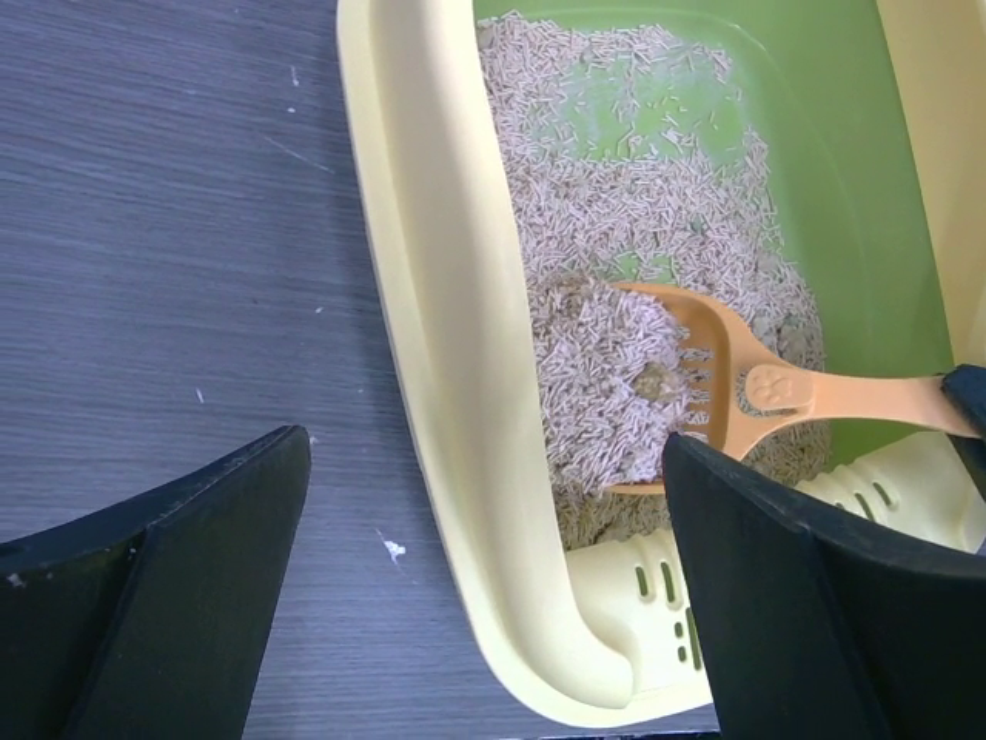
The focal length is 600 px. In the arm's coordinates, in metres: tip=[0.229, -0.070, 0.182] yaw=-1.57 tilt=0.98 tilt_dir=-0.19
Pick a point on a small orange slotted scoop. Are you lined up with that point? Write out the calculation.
Small orange slotted scoop: at (724, 346)
Where the gripper would land if it went straight down: (440, 434)
Gap right in the picture ≈ 0.140 m
Gap up in the picture ≈ 0.039 m
Picture right, in the arm's axes = (cos(yaw), sin(yaw)) = (cos(-1.57), sin(-1.57)) = (0.001, -1.000)
Picture up, in the arm's axes = (-sin(yaw), cos(yaw)) = (1.000, 0.001)
Move = gap right × picture right + gap up × picture up = 0.140 × (0.001, -1.000) + 0.039 × (1.000, 0.001) = (0.039, -0.140) m
Target = tip + move = (0.229, -0.070) + (0.039, -0.140) = (0.268, -0.210) m
Distance to move = √(0.039² + (-0.140)²) = 0.145 m
Lined up (within 0.02 m)? 0.145 ≥ 0.02, so no
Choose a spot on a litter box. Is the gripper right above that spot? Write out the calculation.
Litter box: at (587, 635)
Where the gripper would land if it went straight down: (440, 434)
Gap right in the picture ≈ 0.058 m
Gap up in the picture ≈ -0.075 m
Picture right, in the arm's axes = (cos(yaw), sin(yaw)) = (cos(-1.57), sin(-1.57)) = (0.001, -1.000)
Picture up, in the arm's axes = (-sin(yaw), cos(yaw)) = (1.000, 0.001)
Move = gap right × picture right + gap up × picture up = 0.058 × (0.001, -1.000) + (-0.075) × (1.000, 0.001) = (-0.075, -0.058) m
Target = tip + move = (0.229, -0.070) + (-0.075, -0.058) = (0.154, -0.128) m
Distance to move = √((-0.075)² + (-0.058)²) = 0.095 m
Lined up (within 0.02 m)? 0.095 ≥ 0.02, so no
